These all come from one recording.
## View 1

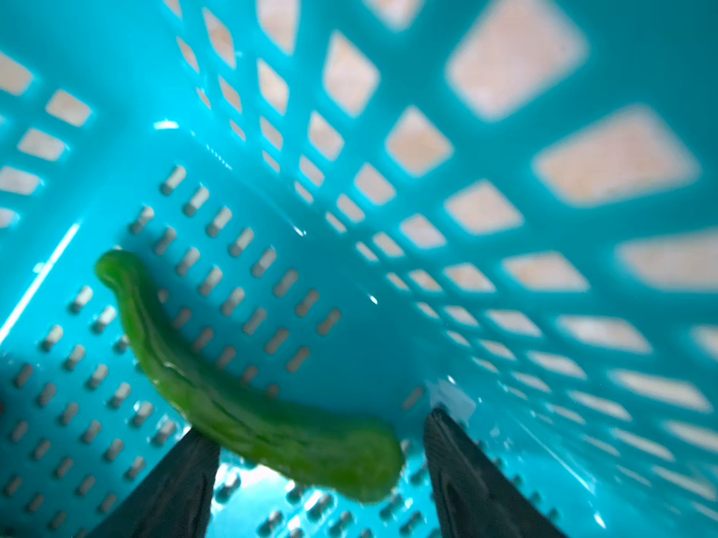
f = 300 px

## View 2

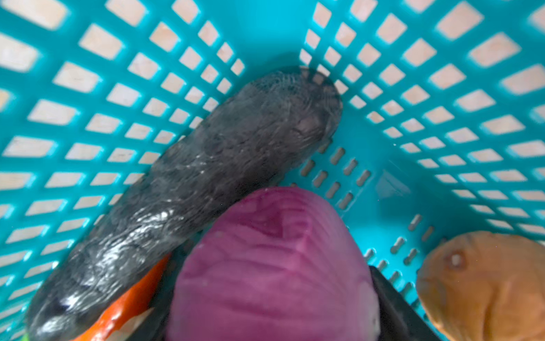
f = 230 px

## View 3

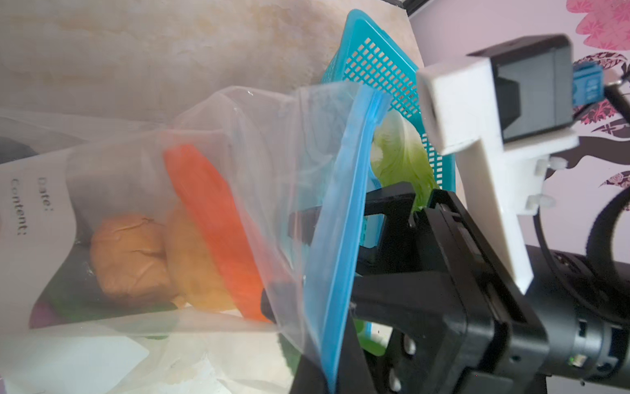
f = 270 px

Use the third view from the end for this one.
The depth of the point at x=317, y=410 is ten centimetres.
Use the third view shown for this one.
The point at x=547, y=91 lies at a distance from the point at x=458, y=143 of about three centimetres.
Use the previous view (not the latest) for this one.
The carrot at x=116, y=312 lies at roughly twelve centimetres from the camera.
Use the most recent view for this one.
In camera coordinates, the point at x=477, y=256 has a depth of twelve centimetres.
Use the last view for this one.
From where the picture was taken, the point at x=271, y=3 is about forty centimetres away.
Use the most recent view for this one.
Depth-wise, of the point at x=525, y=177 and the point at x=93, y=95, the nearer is the point at x=525, y=177.
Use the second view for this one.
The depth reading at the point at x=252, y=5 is eight centimetres.
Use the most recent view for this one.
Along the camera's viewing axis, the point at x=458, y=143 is ten centimetres out.
